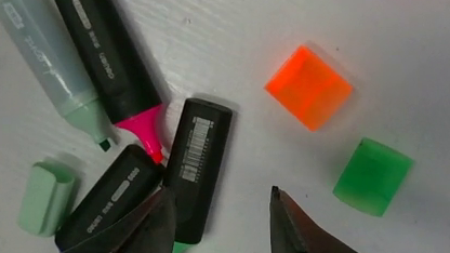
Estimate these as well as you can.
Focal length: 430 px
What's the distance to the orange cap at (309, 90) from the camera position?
about 19.0 centimetres
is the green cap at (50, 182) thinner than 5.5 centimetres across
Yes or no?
yes
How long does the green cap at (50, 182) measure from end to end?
about 4.1 centimetres
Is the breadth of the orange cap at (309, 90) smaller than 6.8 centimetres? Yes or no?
yes
